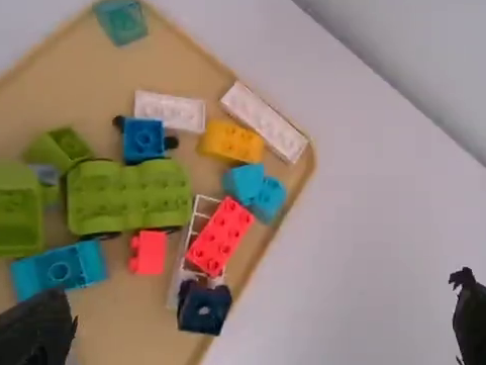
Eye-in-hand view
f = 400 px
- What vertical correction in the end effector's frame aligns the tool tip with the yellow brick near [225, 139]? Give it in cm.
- Down: 7.0 centimetres
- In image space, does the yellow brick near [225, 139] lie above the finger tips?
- Yes
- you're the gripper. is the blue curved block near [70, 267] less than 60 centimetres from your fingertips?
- Yes
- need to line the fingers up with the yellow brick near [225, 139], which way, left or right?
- Left
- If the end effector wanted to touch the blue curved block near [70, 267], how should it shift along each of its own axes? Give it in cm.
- Left: 14.1 centimetres, down: 12.2 centimetres, forward: 15.3 centimetres
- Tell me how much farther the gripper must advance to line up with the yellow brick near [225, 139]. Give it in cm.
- 27.0 centimetres
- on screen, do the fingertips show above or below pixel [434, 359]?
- Above
